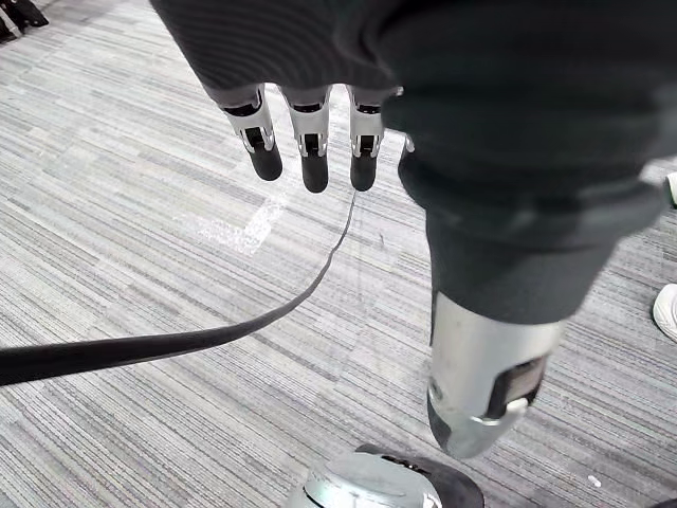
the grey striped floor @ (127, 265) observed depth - 69 centimeters
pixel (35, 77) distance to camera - 105 centimeters
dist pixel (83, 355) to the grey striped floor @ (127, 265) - 72 centimeters
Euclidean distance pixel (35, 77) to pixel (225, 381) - 128 centimeters
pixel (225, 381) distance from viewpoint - 55 centimeters
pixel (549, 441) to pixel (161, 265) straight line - 77 centimeters
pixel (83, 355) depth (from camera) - 9 centimeters
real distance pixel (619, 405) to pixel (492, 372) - 57 centimeters
